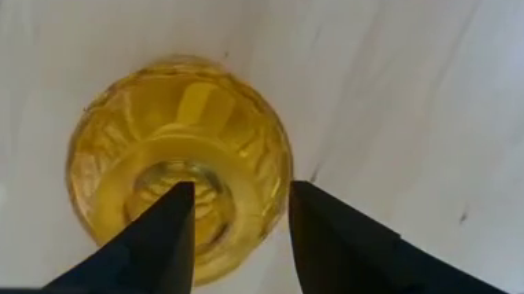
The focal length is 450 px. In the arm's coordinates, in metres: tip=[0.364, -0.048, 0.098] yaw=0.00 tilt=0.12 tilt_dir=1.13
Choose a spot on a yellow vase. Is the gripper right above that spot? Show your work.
Yellow vase: at (182, 124)
Where the gripper would land: (227, 161)
Gap right in the image ≈ -0.014 m
Gap up in the image ≈ 0.011 m
Image right, in the arm's axes = (cos(yaw), sin(yaw)) = (cos(0.00), sin(0.00)) = (1.000, 0.000)
Image up, in the arm's axes = (-sin(yaw), cos(yaw)) = (0.000, 1.000)
Move = gap right × image right + gap up × image up = -0.014 × (1.000, 0.000) + 0.011 × (0.000, 1.000) = (-0.014, 0.011) m
Goal = tip + move = (0.364, -0.048) + (-0.014, 0.011) = (0.350, -0.037) m
Distance to move = √((-0.014)² + 0.011²) = 0.018 m
Lined up (within 0.02 m)? 0.018 < 0.02, so yes
